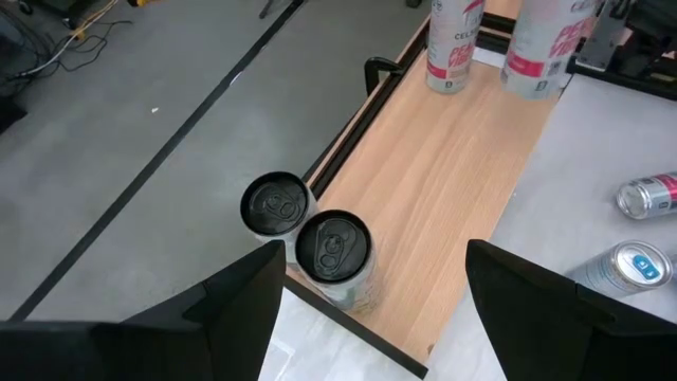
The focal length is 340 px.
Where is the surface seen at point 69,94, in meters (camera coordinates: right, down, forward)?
(-1.678, -0.611, 2.087)

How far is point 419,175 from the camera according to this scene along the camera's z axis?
1.401 ft

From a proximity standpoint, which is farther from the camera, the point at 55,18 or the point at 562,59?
the point at 55,18

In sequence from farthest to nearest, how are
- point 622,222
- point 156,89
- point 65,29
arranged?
point 65,29
point 156,89
point 622,222

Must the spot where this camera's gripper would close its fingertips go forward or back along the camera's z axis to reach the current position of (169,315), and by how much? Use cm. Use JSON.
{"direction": "back", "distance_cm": 5.0}

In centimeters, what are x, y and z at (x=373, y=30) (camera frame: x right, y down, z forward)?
(19.0, -96.2, 200.6)

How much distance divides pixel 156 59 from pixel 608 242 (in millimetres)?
2447

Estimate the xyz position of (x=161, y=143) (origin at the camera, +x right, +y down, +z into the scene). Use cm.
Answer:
(-96.1, -26.9, 181.4)

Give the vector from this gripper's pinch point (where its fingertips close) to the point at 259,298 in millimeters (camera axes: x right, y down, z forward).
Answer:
(-30, 6, -28)

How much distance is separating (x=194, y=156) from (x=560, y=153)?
1.629 metres

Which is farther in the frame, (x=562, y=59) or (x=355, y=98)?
(x=355, y=98)

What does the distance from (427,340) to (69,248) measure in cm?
184.1

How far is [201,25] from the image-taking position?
2.235 metres

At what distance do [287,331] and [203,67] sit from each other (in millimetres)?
1972

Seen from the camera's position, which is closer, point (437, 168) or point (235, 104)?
point (437, 168)

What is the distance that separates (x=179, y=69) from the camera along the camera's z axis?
2.072m

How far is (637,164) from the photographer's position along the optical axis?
545 millimetres

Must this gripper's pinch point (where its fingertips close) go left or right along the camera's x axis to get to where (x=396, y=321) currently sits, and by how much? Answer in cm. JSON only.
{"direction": "right", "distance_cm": 4.6}

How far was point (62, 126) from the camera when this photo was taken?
1964mm

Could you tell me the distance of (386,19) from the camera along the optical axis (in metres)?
2.033

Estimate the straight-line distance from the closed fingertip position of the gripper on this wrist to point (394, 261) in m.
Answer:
0.282

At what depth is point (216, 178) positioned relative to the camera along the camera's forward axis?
5.457 ft

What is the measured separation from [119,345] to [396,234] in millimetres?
370

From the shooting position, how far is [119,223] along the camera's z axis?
1611 millimetres

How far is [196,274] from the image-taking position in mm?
1435

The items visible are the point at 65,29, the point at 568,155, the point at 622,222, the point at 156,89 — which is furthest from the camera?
the point at 65,29

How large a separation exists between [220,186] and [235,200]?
0.386 feet
